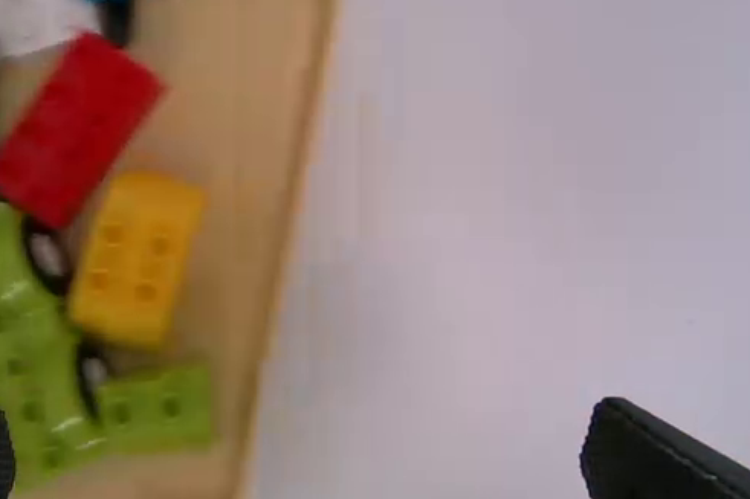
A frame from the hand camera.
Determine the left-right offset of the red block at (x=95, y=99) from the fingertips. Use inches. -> 2.8 in to the left
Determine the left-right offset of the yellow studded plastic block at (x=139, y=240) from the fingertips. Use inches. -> 2.1 in to the left
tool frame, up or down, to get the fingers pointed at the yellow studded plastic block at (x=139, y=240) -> down
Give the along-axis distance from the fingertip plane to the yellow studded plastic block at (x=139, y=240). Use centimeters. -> 11.0 cm
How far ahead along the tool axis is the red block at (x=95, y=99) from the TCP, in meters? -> 0.134 m
